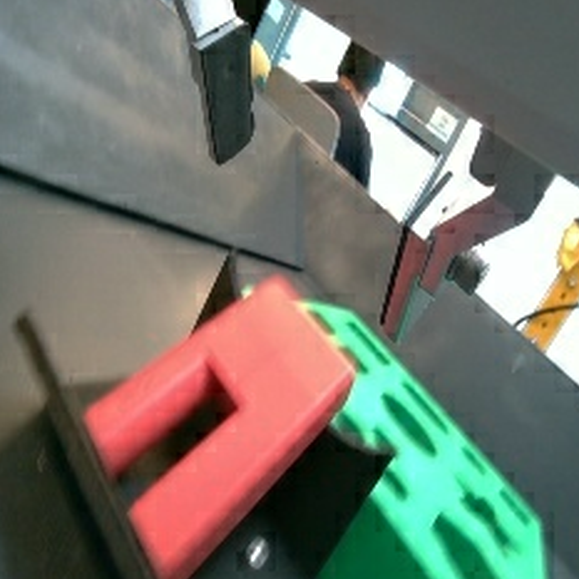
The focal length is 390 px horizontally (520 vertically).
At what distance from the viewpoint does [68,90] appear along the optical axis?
1.065ft

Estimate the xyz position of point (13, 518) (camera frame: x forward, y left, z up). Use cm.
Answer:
(13.4, 9.7, -6.0)

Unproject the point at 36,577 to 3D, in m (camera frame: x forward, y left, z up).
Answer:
(0.126, 0.084, -0.071)

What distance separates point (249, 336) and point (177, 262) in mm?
216

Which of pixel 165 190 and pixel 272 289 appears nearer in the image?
pixel 272 289

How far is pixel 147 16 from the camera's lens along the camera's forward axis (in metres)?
0.42

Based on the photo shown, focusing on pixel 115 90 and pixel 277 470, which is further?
pixel 115 90

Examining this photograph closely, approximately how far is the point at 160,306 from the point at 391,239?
0.43 m

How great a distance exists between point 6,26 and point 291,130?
46.4 cm

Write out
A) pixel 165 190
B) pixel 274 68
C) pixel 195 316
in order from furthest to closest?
pixel 274 68
pixel 165 190
pixel 195 316

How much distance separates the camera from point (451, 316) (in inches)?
22.43

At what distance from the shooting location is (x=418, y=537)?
7.40 inches

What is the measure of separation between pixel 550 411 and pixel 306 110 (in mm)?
1352

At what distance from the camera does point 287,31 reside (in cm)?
405.7

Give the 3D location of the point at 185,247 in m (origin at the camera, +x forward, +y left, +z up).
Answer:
(0.411, 0.111, 0.034)

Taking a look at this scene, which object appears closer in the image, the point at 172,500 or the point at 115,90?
the point at 172,500

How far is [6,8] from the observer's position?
290 mm

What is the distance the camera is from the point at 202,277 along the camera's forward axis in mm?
386

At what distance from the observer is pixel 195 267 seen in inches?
15.39

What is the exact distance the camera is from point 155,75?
418mm

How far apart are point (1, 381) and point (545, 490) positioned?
1.891ft

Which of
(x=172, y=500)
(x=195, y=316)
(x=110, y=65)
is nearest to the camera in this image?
(x=172, y=500)
